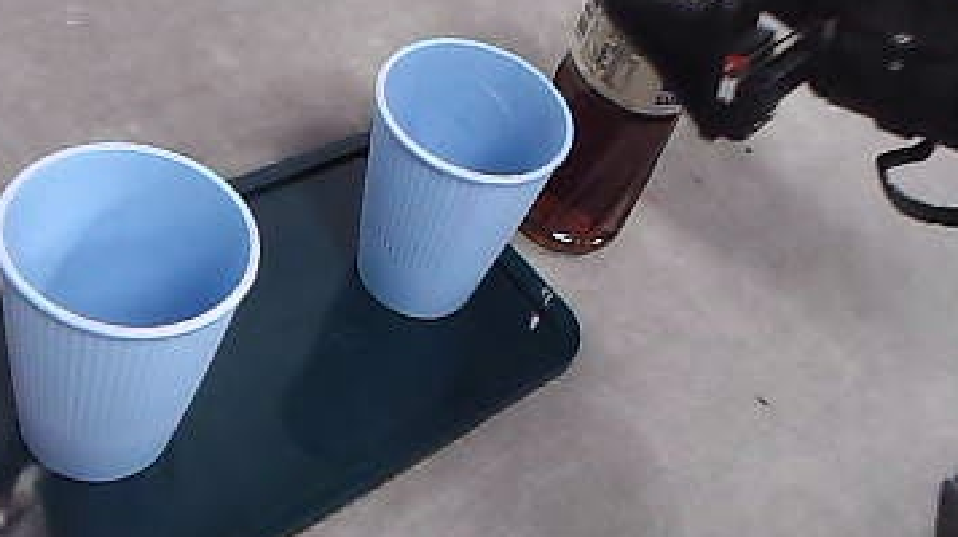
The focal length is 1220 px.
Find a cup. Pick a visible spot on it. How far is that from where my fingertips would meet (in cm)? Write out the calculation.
Where the fingertips would meet: at (505, 519), depth ≈ 12.3 cm
Cup: at (127, 251), depth ≈ 44.6 cm
Ahead = object depth - fingertip depth = 44.6 - 12.3 = 32.3 cm
Right of the fingertips ≈ -13.6 cm
Down from the fingertips ≈ -2.1 cm
Distance = √(ahead² + right² + down²) = √(32.3² + (-13.6)² + (-2.1)²) = 35.1 cm
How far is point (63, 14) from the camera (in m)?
0.62
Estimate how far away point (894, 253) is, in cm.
70.4
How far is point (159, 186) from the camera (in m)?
0.43
